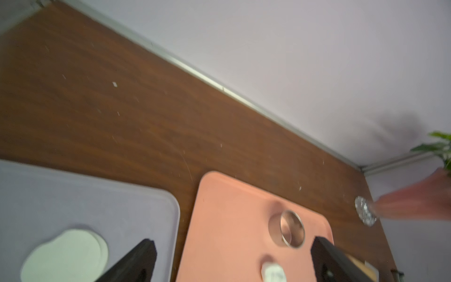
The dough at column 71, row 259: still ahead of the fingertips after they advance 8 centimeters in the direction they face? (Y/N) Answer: N
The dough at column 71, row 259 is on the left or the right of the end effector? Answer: left
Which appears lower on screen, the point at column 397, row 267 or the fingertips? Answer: the point at column 397, row 267
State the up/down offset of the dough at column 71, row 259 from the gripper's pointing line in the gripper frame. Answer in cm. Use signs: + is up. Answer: -11.0
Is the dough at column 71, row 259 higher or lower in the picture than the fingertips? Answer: lower
